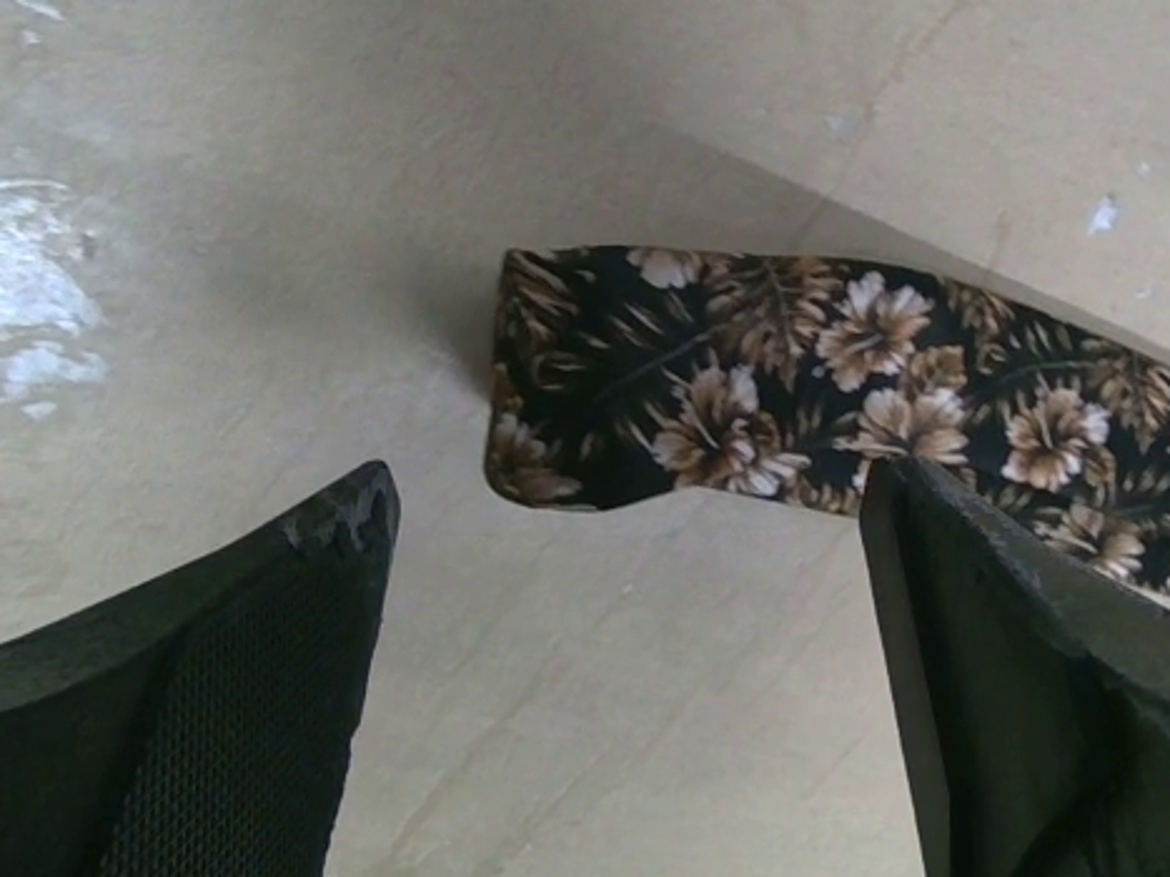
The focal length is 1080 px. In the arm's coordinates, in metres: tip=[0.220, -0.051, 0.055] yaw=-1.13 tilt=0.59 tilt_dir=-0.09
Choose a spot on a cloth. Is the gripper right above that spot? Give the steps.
Cloth: pixel (740, 374)
Spot straight below the gripper: (598, 398)
Gap right in the image ≈ 0.026 m
Gap up in the image ≈ 0.000 m
Image right, in the arm's axes = (cos(yaw), sin(yaw)) = (cos(-1.13), sin(-1.13)) = (0.427, -0.904)
Image up, in the arm's axes = (-sin(yaw), cos(yaw)) = (0.904, 0.427)
Move = gap right * image right + gap up * image up = 0.026 * (0.427, -0.904) + 0.000 * (0.904, 0.427) = (0.011, -0.024) m
Target = tip + move = (0.220, -0.051) + (0.011, -0.024) = (0.231, -0.075) m
Length of the move = sqrt(0.011^2 + (-0.024)^2) = 0.026 m
Lined up (within 0.02 m)? 0.026 >= 0.02, so no
